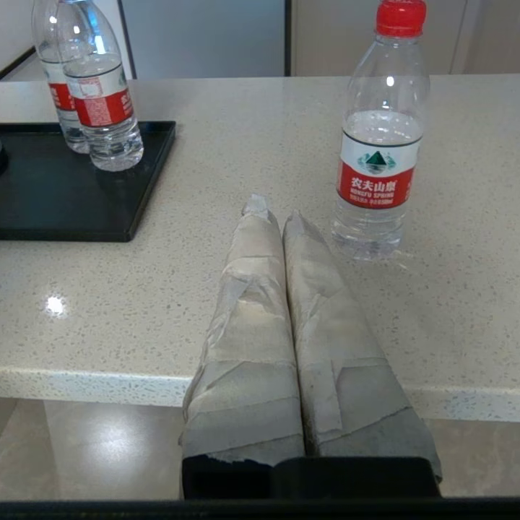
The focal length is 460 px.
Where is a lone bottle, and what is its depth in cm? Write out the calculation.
Location: (381, 137)
Opposite edges: (342, 123), (422, 134)
Apparent size = sqrt((422 - 342)^2 + (134 - 123)^2) = 81 px
Actual size: about 5.7 cm
Distance = focal length * actual size / apparent size = 460 * 5.7 / 81 = 32.4 cm
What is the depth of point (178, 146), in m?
0.57
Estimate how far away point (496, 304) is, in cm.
35.3
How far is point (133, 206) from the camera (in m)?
0.47
